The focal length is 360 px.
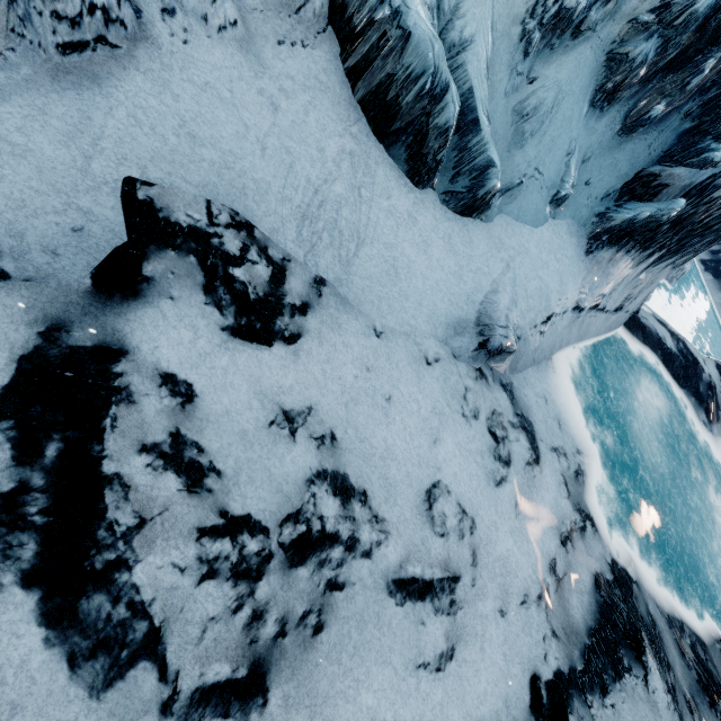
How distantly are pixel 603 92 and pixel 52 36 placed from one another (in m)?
9.86

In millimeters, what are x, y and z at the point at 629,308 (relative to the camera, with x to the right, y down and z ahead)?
(10324, -2013, 13852)

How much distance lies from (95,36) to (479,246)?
22.8 feet

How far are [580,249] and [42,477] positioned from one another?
11946mm

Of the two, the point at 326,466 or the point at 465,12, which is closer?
the point at 326,466

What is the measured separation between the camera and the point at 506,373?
8.68m

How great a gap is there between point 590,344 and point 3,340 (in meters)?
15.1

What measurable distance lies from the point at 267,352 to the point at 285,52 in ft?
15.2

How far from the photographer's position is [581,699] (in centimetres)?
612

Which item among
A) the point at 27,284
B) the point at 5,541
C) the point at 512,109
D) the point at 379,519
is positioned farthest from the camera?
the point at 512,109

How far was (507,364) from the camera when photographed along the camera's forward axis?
8.47 m

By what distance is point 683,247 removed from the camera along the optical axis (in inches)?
445

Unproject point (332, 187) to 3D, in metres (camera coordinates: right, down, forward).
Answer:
(-0.46, -2.86, 5.96)

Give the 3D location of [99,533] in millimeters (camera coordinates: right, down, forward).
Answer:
(-2378, 1577, 3287)

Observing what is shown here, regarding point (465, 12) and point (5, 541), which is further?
point (465, 12)

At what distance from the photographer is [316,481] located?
15.5 ft

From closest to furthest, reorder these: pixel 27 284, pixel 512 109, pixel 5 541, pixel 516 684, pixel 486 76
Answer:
pixel 5 541
pixel 27 284
pixel 516 684
pixel 486 76
pixel 512 109

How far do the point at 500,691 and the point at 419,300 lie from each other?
6.52 m

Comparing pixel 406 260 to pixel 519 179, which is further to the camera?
pixel 519 179

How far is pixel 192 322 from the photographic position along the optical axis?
4.50 meters

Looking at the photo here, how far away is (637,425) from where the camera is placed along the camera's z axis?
13281mm

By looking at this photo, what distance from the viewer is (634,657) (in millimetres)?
7227

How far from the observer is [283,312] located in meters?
5.26
